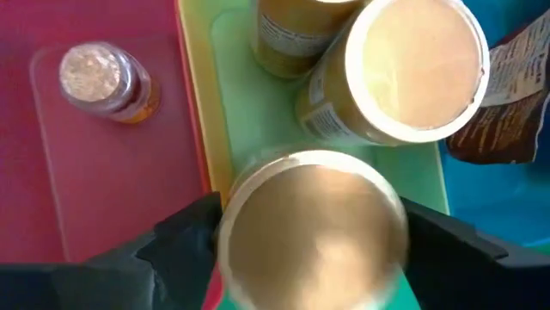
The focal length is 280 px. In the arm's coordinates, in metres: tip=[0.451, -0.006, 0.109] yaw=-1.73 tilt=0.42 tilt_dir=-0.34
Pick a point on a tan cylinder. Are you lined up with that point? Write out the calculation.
Tan cylinder: pixel (310, 228)
Going straight down, the gripper lands at: (304, 205)
Error right in the image ≈ -0.003 m
Error up in the image ≈ -0.004 m
Image right, in the arm's axes = (cos(yaw), sin(yaw)) = (cos(-1.73), sin(-1.73)) = (-0.159, -0.987)
Image up, in the arm's axes = (-sin(yaw), cos(yaw)) = (0.987, -0.159)
Move = error right × image right + error up × image up = -0.003 × (-0.159, -0.987) + (-0.004) × (0.987, -0.159) = (-0.003, 0.004) m
Target = tip + move = (0.451, -0.006) + (-0.003, 0.004) = (0.448, -0.002) m
Distance to move = √((-0.003)² + 0.004²) = 0.005 m
Lined up (within 0.02 m)? 0.005 < 0.02, so yes
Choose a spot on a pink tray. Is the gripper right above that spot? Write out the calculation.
Pink tray: pixel (60, 164)
Going straight down, the gripper lands at: (304, 205)
Error right in the image ≈ -0.157 m
Error up in the image ≈ 0.017 m
Image right, in the arm's axes = (cos(yaw), sin(yaw)) = (cos(-1.73), sin(-1.73)) = (-0.159, -0.987)
Image up, in the arm's axes = (-sin(yaw), cos(yaw)) = (0.987, -0.159)
Move = error right × image right + error up × image up = -0.157 × (-0.159, -0.987) + 0.017 × (0.987, -0.159) = (0.042, 0.152) m
Target = tip + move = (0.451, -0.006) + (0.042, 0.152) = (0.493, 0.146) m
Distance to move = √(0.042² + 0.152²) = 0.158 m
Lined up (within 0.02 m)? 0.158 ≥ 0.02, so no
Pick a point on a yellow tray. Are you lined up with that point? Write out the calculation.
Yellow tray: pixel (225, 120)
Going straight down, the gripper lands at: (304, 205)
Error right in the image ≈ -0.041 m
Error up in the image ≈ 0.050 m
Image right, in the arm's axes = (cos(yaw), sin(yaw)) = (cos(-1.73), sin(-1.73)) = (-0.159, -0.987)
Image up, in the arm's axes = (-sin(yaw), cos(yaw)) = (0.987, -0.159)
Move = error right × image right + error up × image up = -0.041 × (-0.159, -0.987) + 0.050 × (0.987, -0.159) = (0.056, 0.033) m
Target = tip + move = (0.451, -0.006) + (0.056, 0.033) = (0.507, 0.027) m
Distance to move = √(0.056² + 0.033²) = 0.065 m
Lined up (within 0.02 m)? 0.065 ≥ 0.02, so no
